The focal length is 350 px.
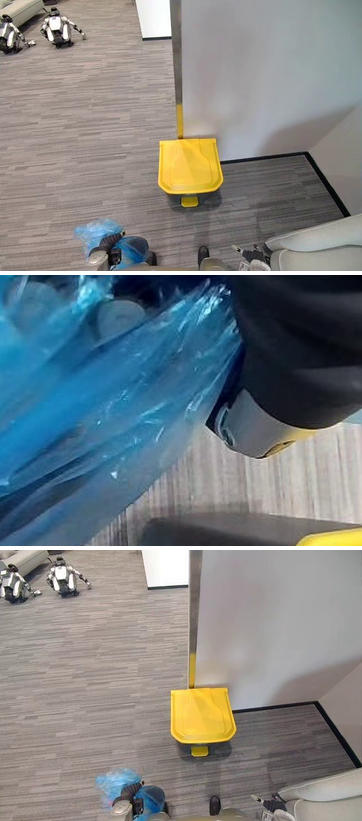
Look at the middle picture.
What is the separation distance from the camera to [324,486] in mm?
945

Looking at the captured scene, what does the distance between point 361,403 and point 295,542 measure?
31.3 centimetres

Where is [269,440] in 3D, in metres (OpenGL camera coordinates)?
(0.024, -0.008, -0.095)

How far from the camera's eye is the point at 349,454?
1.004m

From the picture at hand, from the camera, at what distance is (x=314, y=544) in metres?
0.323

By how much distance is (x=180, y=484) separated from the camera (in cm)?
73.8

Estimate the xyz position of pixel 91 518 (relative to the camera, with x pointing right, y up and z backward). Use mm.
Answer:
(-26, -32, -111)

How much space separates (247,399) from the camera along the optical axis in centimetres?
8.4

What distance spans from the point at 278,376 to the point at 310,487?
0.929 metres

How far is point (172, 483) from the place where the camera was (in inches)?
28.75

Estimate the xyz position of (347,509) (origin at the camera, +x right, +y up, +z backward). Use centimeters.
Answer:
(47.4, -28.0, -97.9)

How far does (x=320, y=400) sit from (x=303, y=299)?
0.081 ft

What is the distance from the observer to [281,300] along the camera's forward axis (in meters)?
0.058

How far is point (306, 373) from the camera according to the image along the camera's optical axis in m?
0.068

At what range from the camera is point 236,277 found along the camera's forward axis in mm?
62

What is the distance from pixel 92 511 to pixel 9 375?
46 mm
